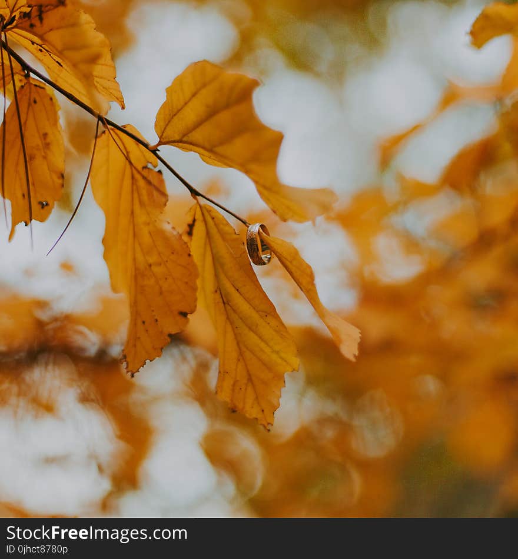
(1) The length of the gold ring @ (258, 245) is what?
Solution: 0.8 in
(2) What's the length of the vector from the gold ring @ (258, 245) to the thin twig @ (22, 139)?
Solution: 4.9 in
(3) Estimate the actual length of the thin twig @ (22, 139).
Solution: 4.2 in
